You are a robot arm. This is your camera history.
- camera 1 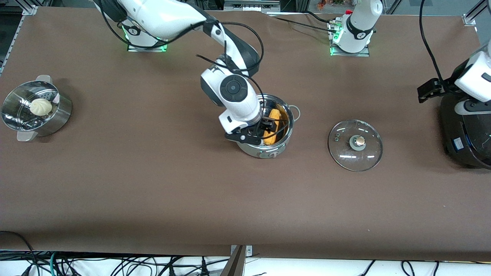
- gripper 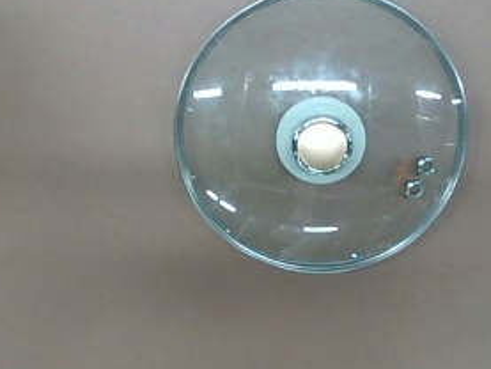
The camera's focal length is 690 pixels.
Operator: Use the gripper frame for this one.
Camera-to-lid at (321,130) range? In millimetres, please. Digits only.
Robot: 545
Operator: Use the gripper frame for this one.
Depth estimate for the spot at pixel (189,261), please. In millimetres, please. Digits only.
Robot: 606
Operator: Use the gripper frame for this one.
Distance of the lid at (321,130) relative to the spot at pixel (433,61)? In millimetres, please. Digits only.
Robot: 105
